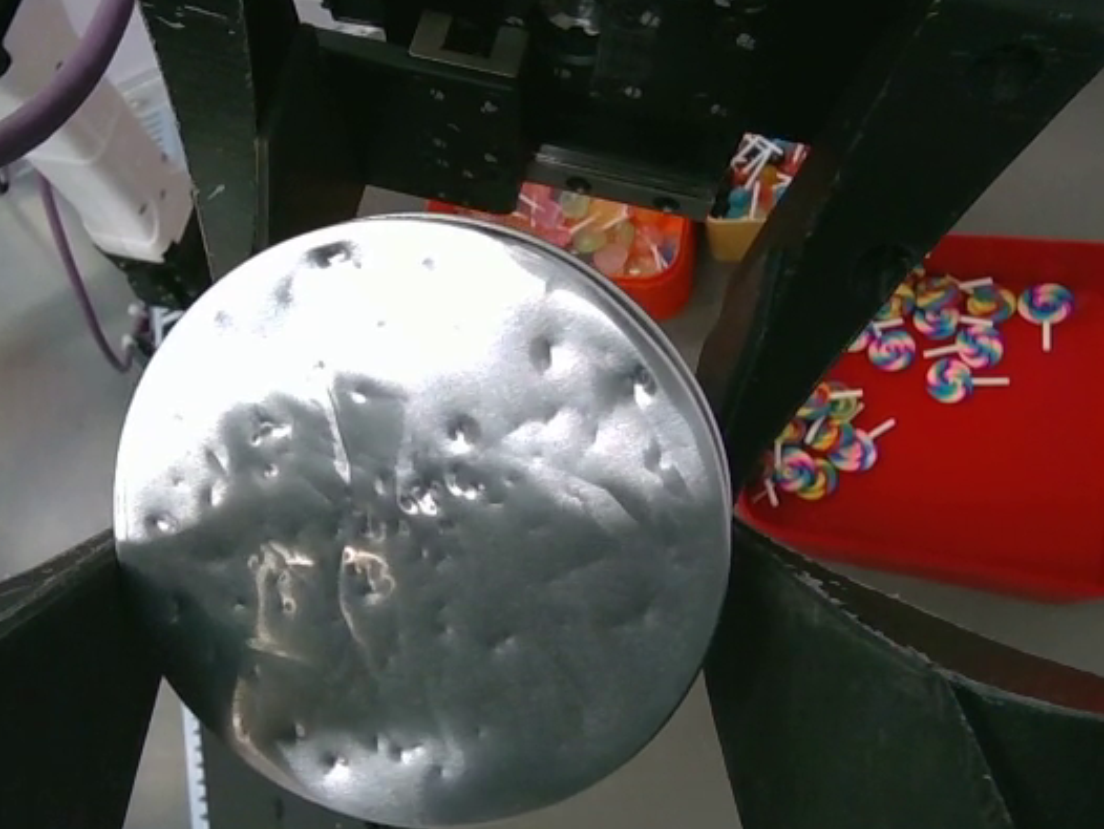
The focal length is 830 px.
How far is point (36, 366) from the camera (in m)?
0.748
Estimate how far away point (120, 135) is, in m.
0.465
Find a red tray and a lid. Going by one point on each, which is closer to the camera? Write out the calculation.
Red tray: at (1000, 490), depth ≈ 45.5 cm
Lid: at (422, 529), depth ≈ 10.7 cm
Depths: 10.7 < 45.5
Closer to the camera: lid
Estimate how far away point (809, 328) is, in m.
0.130
